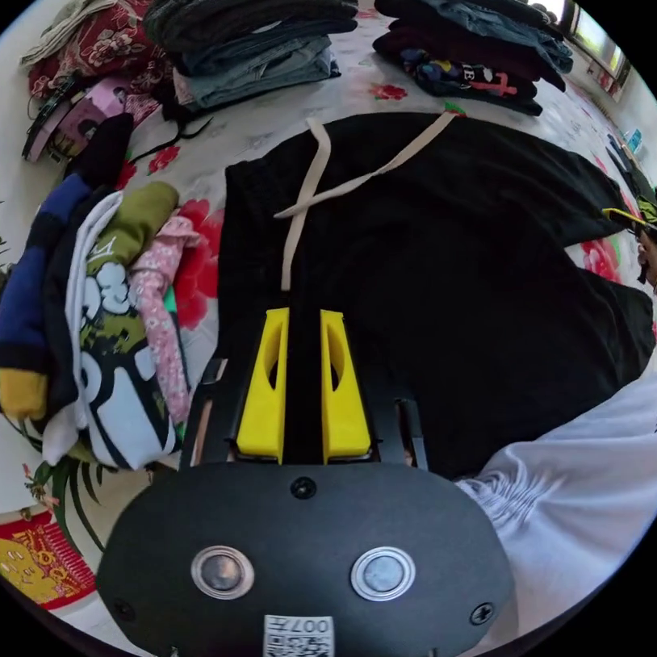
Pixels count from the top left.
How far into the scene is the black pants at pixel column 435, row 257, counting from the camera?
The camera is 25.1 cm from the black pants at pixel column 435, row 257.

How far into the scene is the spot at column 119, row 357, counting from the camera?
The camera is 16.4 cm from the spot at column 119, row 357.

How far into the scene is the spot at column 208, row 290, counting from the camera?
The camera is 28.8 cm from the spot at column 208, row 290.

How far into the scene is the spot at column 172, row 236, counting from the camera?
The camera is 25.1 cm from the spot at column 172, row 236.

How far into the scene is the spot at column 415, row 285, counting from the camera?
The camera is 25.2 cm from the spot at column 415, row 285.

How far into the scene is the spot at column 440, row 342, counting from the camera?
The camera is 24.7 cm from the spot at column 440, row 342.

